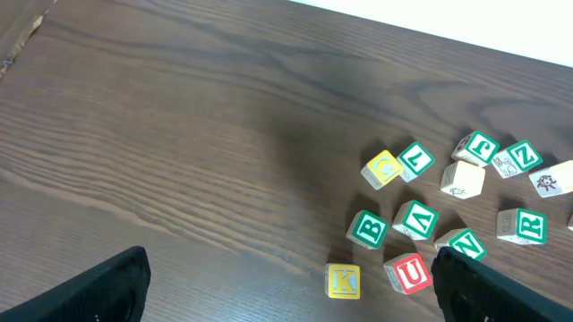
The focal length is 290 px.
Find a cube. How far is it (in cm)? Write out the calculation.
Location: (406, 271)
Edge pixels: (390, 281), (425, 265)
Size in pixels = sqrt((425 - 390)**2 + (281 - 265)**2) = 38 px
True size ~ 3.8 cm
Distance from the camera = focal length * true size / size in pixels = 290 * 3.8 / 38 = 29.0 cm
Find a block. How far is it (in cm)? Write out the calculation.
Location: (416, 217)
Edge pixels: (408, 235), (423, 204)
Size in pixels = sqrt((423 - 408)**2 + (235 - 204)**2) = 34 px
True size ~ 3.5 cm
Distance from the camera = focal length * true size / size in pixels = 290 * 3.5 / 34 = 29.9 cm
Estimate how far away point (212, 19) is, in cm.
40.8
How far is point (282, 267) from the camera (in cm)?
31.0
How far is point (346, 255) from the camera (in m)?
0.315
